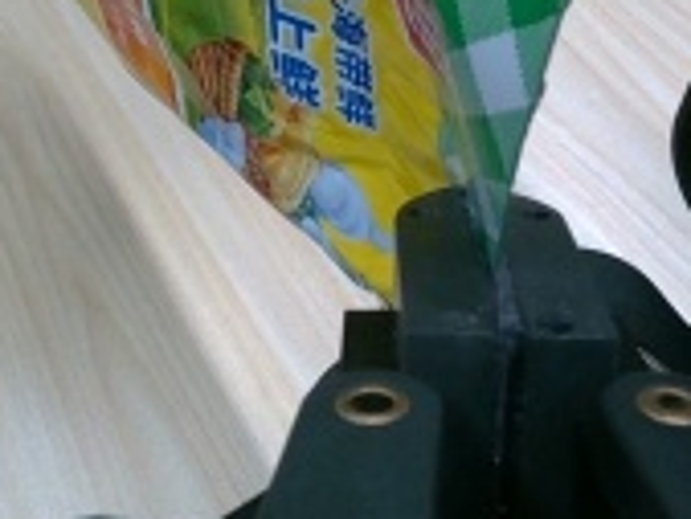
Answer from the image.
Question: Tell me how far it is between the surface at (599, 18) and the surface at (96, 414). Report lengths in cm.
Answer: 21.4 cm

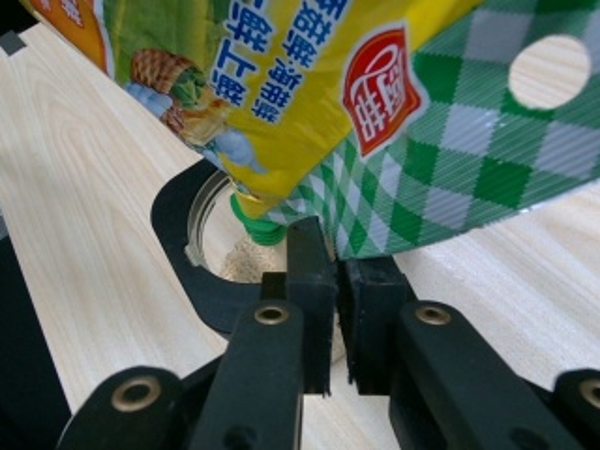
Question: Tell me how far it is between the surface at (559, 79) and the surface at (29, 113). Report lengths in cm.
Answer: 40.3 cm

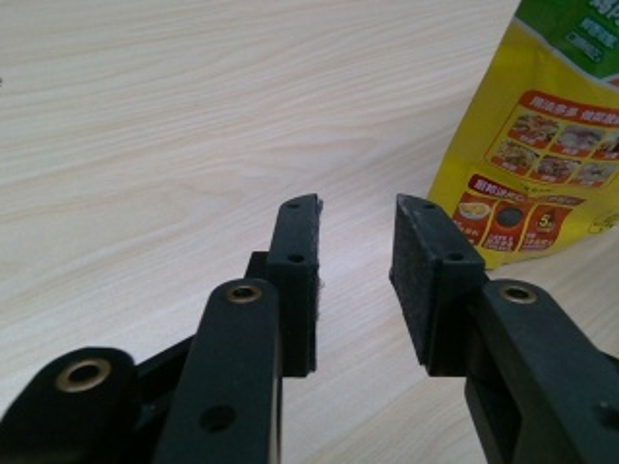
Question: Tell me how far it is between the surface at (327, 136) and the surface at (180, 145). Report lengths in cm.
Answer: 8.8 cm

